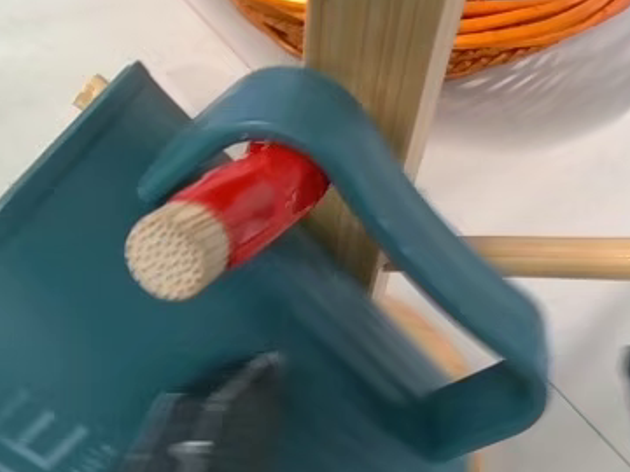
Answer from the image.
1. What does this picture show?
A close-up of a teal plastic piece with a curved hook next to a red-wrapped bundle of thin wooden sticks, with a wooden frame and an orange woven item on a pale surface behind.
2. How far does the camera sit from the point at x=44, y=465?
4 in
3. I'd like to know how much farther the point at x=539, y=128 is than the point at x=364, y=166 from where the camera is.
10 in
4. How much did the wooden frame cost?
The photo can't tell us its price.
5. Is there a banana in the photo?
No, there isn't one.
6. Find which of the point seen at x=217, y=217 and the point at x=319, y=194 lies farther from the camera.
the point at x=319, y=194
